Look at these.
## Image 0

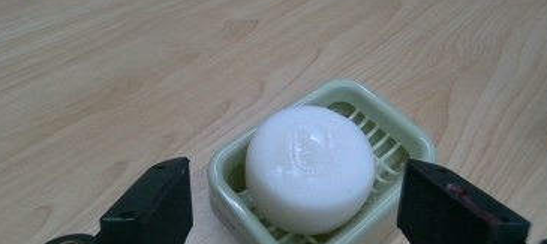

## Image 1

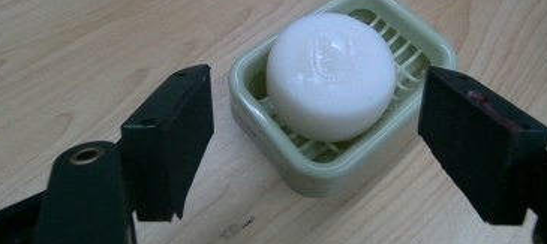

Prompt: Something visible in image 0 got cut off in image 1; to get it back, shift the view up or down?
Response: Up

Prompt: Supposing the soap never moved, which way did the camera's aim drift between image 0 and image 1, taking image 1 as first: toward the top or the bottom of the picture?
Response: The top

